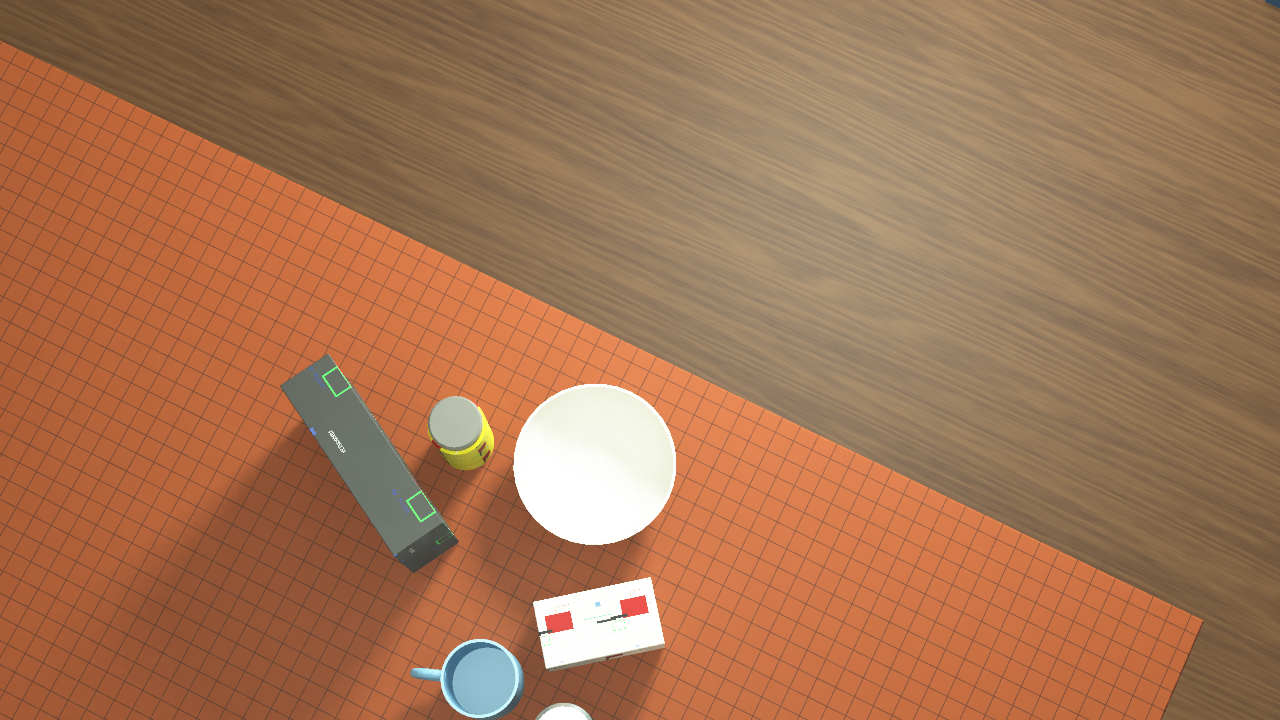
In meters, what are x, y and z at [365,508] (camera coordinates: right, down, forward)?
(-0.275, 0.149, 1.940)

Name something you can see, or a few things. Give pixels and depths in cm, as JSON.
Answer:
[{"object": "bowl", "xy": [594, 464], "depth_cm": 210.8}, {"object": "jar", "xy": [460, 433], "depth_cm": 198.8}]

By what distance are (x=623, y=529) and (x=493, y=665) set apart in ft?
0.658

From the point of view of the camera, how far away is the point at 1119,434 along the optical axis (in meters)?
2.872

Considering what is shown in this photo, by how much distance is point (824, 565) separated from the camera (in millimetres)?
2087

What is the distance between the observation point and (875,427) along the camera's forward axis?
2.877m

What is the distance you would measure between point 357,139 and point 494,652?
3.791 ft

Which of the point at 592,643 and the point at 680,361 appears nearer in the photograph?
the point at 592,643

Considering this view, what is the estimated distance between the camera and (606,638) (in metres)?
2.005

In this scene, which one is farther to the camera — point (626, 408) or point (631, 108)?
point (631, 108)

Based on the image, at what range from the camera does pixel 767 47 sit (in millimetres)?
3004

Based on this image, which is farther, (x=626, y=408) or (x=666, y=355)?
(x=666, y=355)

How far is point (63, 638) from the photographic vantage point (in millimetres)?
2077

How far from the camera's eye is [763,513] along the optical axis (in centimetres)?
209.9

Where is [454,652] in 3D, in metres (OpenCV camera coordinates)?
(-0.190, 0.299, 1.977)

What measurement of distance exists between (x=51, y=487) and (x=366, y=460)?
402mm

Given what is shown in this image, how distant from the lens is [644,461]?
2102 mm

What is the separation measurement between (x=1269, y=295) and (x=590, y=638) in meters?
1.407
